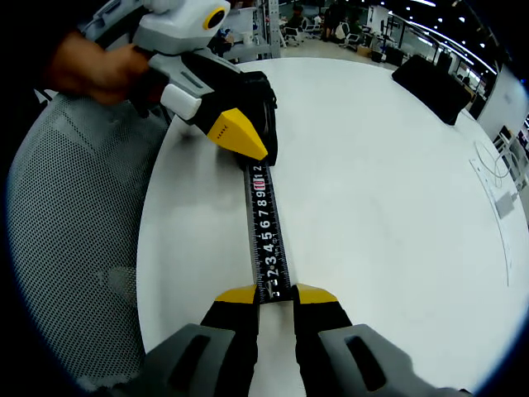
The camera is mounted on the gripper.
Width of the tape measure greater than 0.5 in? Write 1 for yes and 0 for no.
1
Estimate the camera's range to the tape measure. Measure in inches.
~4.8 in
